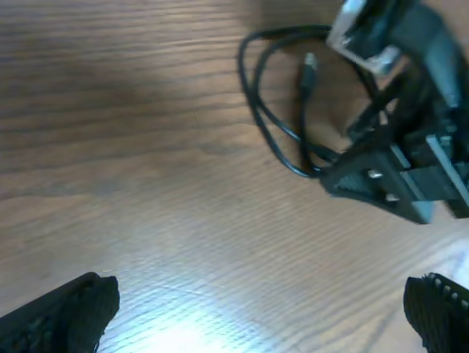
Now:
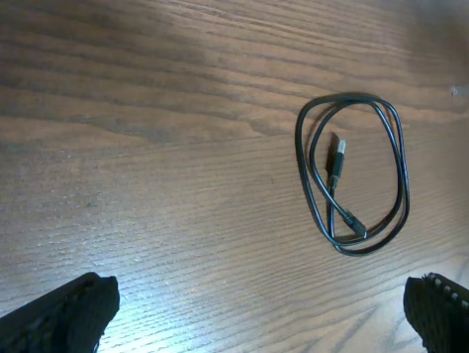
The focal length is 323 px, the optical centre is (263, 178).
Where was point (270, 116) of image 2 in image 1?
[223, 134]
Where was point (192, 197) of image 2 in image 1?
[154, 240]
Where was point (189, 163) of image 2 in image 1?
[143, 206]
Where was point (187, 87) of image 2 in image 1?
[123, 131]
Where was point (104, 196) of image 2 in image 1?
[58, 263]
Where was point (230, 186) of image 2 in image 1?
[194, 218]
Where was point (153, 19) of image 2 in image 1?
[71, 73]
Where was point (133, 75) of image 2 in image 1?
[62, 135]
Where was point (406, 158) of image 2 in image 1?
hidden
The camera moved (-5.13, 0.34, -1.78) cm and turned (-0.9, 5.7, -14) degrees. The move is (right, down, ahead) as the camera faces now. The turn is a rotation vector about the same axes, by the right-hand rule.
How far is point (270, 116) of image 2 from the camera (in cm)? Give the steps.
In image 1: (223, 134)
Lens distortion: small
Corrected for the turn = (223, 134) rotated by (0.9, -5.7, 14) degrees = (203, 116)
Shift in x = 203 - 270 = -67 px
Pixels from centre = 203 - 263 = -60 px
Depth = (focal length × move right - pixels from centre × move ahead) / shift = (323 × (-5.13) - (-60) × (-1.78)) / (-67) = (-1656.99 - 106.8) / (-67) = -1763.79 / (-67) = 26.3 cm
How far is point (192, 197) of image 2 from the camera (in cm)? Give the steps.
In image 1: (154, 240)
Lens distortion: small
Corrected for the turn = (154, 240) rotated by (0.9, -5.7, 14) degrees = (106, 204)
Shift in x = 106 - 192 = -86 px
Pixels from centre = 106 - 263 = -157 px
Depth = (focal length × move right - pixels from centre × move ahead) / shift = (323 × (-5.13) - (-157) × (-1.78)) / (-86) = (-1656.99 - 279.46) / (-86) = -1936.45 / (-86) = 22.5 cm
